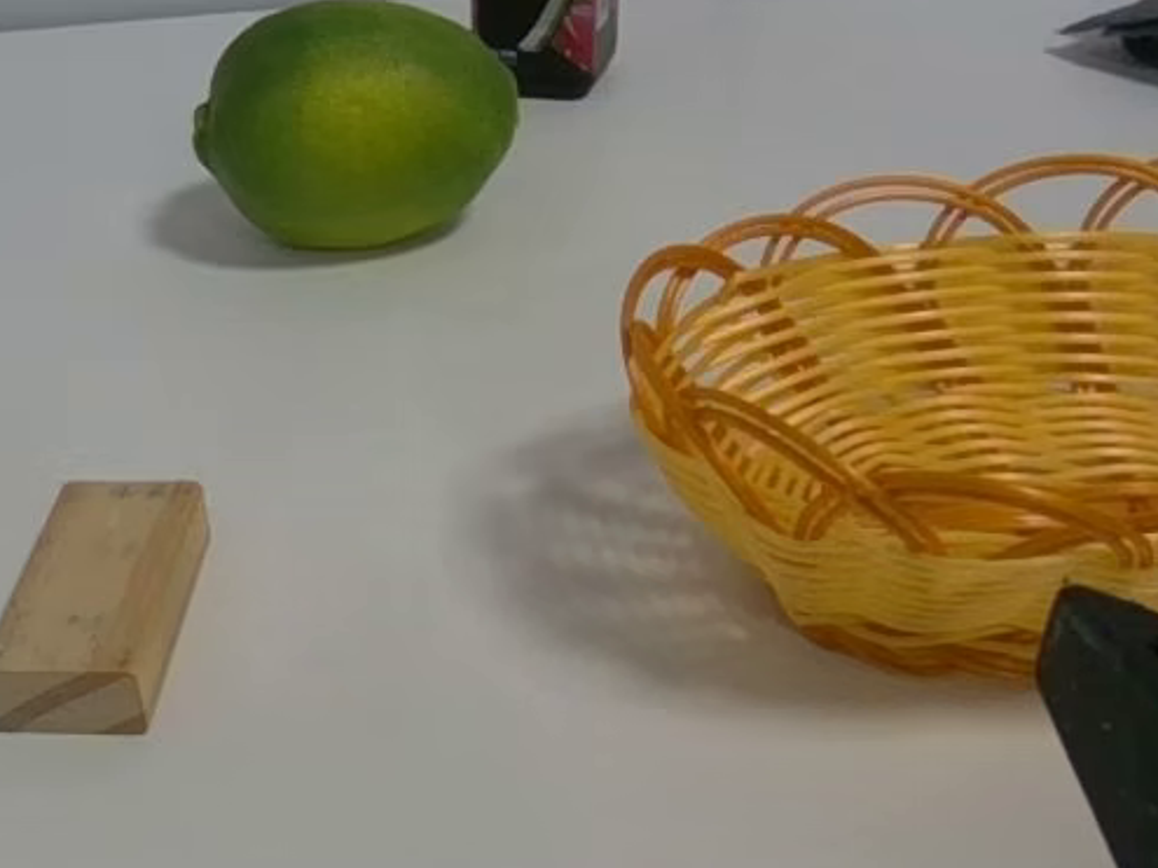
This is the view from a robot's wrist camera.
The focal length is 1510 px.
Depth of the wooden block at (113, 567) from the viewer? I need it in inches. 11.4 in.
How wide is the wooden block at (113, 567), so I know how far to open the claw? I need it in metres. I'd estimate 0.032 m.
